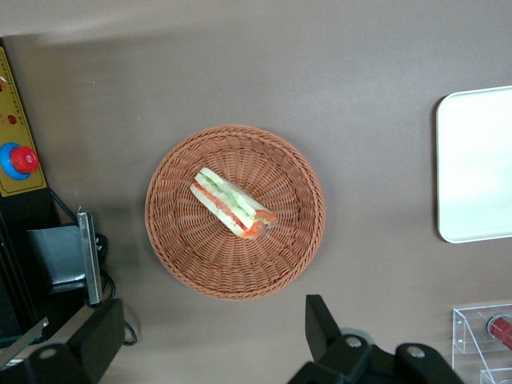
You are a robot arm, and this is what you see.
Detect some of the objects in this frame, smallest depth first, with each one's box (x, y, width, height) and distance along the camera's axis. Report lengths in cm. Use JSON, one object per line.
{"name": "wrapped sandwich", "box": [190, 168, 87, 70], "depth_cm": 43.7}
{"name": "yellow control box", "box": [0, 47, 46, 150], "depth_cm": 48.7}
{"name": "white tray", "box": [437, 86, 75, 157], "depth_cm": 53.1}
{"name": "brown wicker basket", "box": [146, 126, 179, 174], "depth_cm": 56.4}
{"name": "clear acrylic box", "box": [452, 303, 60, 81], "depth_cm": 61.3}

